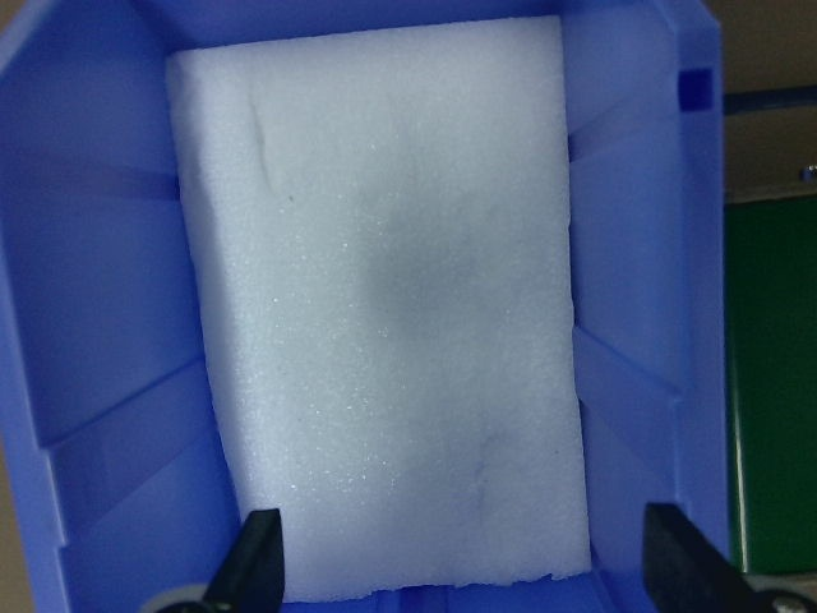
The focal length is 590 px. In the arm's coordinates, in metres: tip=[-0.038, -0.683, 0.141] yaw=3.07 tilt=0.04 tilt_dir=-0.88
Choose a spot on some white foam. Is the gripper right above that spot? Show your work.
White foam: pixel (375, 175)
Where the gripper would land: (447, 413)
Offset right in the picture ≈ -0.031 m
Offset up in the picture ≈ 0.107 m
Picture right, in the arm's axes = (cos(yaw), sin(yaw)) = (cos(3.07), sin(3.07)) = (-0.997, 0.072)
Picture up, in the arm's axes = (-sin(yaw), cos(yaw)) = (-0.072, -0.997)
Move = offset right * picture right + offset up * picture up = -0.031 * (-0.997, 0.072) + 0.107 * (-0.072, -0.997) = (0.023, -0.109) m
Goal = tip + move = (-0.038, -0.683) + (0.023, -0.109) = (-0.015, -0.792) m
Length of the move = sqrt(0.023^2 + (-0.109)^2) = 0.111 m
Lined up (within 0.02 m)? 0.111 >= 0.02, so no
